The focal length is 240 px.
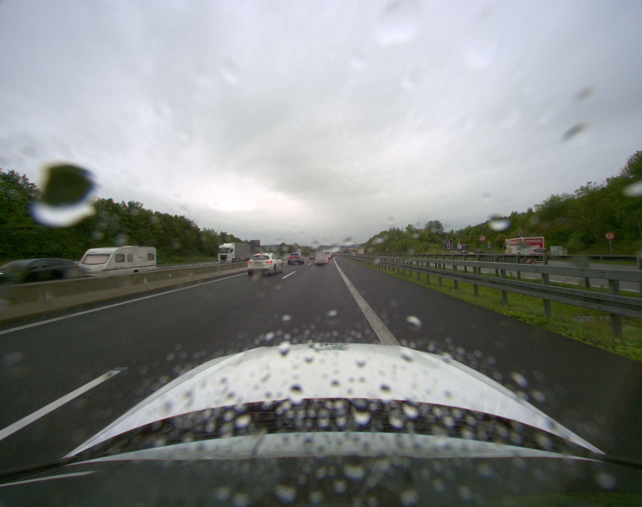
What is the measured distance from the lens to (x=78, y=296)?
294 inches

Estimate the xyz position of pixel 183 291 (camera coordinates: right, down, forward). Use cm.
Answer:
(-605, 167, 1021)

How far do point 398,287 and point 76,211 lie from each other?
47852 mm

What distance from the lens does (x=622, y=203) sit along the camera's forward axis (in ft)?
91.3

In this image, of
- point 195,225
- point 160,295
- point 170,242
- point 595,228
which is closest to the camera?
point 160,295

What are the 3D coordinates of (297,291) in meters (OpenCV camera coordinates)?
(-1.15, 1.59, 9.68)

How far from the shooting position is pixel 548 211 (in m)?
57.0

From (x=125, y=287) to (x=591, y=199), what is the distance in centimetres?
5192

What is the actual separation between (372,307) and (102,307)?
8.12m

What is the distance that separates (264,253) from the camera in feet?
57.3

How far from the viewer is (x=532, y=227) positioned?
62.4 m

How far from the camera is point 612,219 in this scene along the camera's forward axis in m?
33.5

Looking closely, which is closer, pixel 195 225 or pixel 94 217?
pixel 94 217

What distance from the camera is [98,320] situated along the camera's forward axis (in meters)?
5.76

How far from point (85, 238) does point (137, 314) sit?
42359 millimetres

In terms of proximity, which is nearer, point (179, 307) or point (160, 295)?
point (179, 307)

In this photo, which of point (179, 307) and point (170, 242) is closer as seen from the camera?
point (179, 307)

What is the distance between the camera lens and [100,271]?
16927 mm

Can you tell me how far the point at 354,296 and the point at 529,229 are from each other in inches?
3021

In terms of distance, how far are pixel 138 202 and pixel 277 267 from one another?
167 feet

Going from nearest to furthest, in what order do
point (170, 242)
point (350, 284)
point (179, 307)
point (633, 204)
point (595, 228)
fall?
point (179, 307) < point (350, 284) < point (633, 204) < point (595, 228) < point (170, 242)

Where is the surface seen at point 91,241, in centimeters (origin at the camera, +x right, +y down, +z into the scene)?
(-3497, -155, 3583)

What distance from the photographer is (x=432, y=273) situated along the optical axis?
10.9 meters
